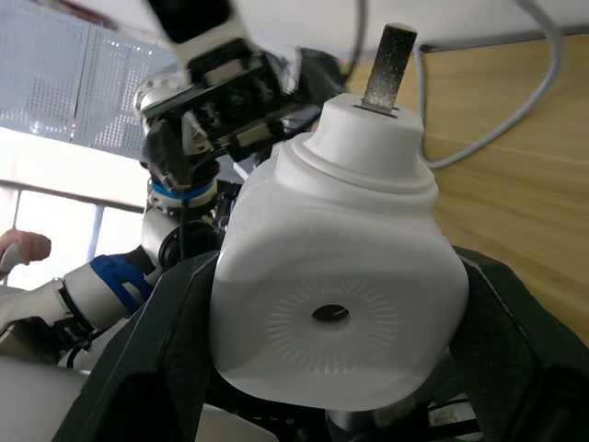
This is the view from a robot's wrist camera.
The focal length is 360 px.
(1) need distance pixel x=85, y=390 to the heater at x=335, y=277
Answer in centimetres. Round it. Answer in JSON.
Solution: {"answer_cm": 5}
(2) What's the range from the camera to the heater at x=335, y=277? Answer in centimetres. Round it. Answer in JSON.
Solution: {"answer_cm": 7}
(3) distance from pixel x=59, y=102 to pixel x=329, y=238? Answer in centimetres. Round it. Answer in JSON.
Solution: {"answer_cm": 140}
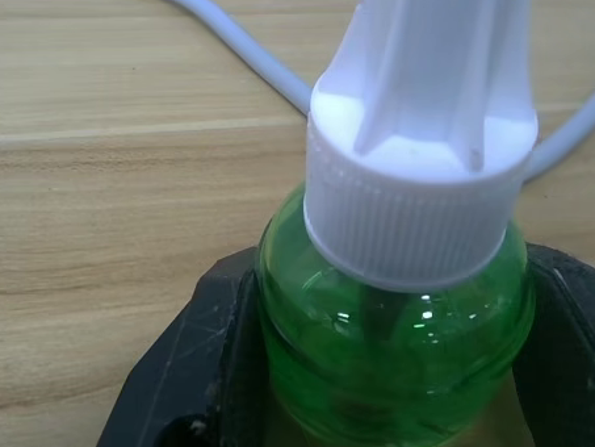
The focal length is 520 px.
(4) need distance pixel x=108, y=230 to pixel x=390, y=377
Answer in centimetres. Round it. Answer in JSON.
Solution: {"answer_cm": 8}
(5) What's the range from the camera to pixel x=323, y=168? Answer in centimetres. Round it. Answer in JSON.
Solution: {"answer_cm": 6}
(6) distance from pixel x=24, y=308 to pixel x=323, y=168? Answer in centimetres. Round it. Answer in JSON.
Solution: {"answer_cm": 8}
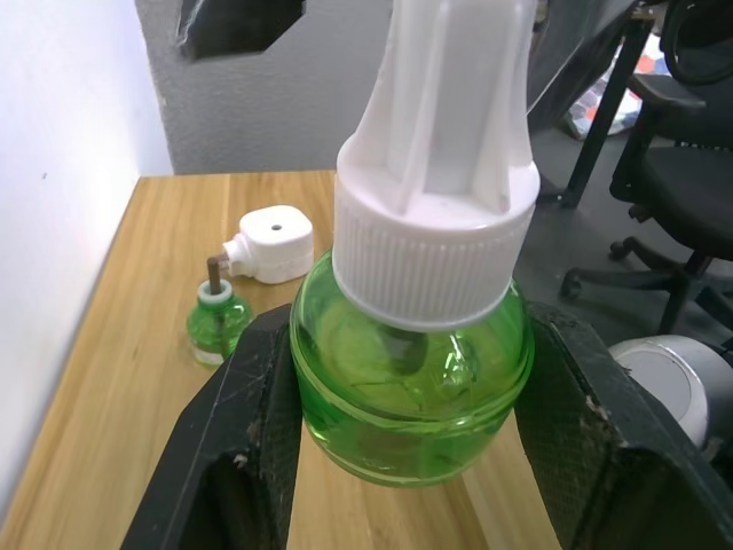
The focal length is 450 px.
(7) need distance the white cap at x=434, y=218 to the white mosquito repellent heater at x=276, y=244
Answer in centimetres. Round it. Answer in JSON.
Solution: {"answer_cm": 30}
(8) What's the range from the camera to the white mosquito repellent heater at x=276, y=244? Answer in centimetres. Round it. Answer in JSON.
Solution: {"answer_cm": 34}
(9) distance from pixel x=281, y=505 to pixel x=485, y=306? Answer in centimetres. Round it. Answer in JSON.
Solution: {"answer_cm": 4}
